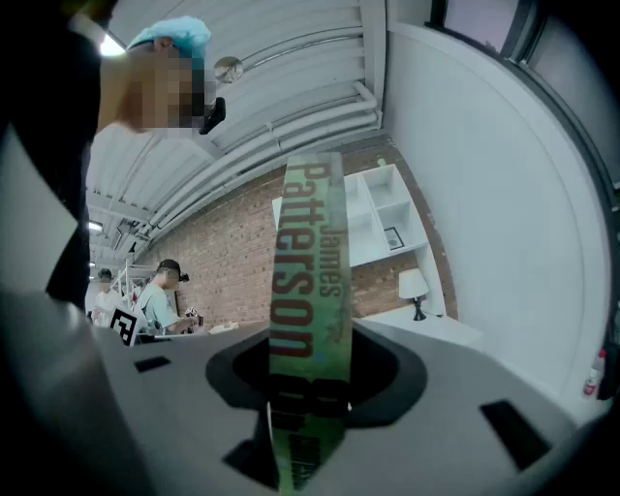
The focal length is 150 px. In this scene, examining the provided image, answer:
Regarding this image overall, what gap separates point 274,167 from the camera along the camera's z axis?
1576 millimetres

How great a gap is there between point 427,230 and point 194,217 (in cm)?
294.9

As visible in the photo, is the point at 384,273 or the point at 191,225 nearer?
the point at 384,273

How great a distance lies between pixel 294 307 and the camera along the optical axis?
0.077 metres

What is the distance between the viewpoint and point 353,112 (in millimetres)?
1131

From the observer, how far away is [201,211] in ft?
6.050

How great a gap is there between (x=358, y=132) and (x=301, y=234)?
1726mm

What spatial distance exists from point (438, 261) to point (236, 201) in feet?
7.317

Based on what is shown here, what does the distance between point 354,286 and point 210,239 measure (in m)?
1.807

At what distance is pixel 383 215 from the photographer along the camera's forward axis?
1.020 meters

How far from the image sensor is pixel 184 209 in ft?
5.584

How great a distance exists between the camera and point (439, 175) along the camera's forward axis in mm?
852

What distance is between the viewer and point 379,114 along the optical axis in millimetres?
1060

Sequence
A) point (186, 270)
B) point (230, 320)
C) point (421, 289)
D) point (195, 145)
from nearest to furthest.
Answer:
point (421, 289), point (195, 145), point (230, 320), point (186, 270)

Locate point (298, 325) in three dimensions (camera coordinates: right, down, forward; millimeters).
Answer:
(-7, 43, 72)

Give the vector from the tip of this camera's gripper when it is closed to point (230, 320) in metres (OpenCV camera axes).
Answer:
(-0.942, 0.820, 1.360)

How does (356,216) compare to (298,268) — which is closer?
(298,268)

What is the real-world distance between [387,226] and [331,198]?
1.203 m

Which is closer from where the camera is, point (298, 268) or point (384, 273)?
point (298, 268)

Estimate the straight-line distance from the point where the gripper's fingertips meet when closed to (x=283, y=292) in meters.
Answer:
0.037

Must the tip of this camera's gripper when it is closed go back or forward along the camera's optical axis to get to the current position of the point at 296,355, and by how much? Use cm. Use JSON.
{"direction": "back", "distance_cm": 4.2}

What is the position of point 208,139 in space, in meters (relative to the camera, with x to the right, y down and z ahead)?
(-1.176, -1.216, 1.248)

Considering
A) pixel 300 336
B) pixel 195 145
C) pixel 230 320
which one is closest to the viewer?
pixel 300 336

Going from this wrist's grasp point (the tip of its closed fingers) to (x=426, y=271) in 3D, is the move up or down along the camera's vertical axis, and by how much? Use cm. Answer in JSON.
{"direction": "down", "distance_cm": 13.9}

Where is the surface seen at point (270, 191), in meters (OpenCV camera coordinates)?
(-0.458, -0.605, 1.554)

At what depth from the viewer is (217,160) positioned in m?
1.380

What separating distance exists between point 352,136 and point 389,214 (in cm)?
106.6
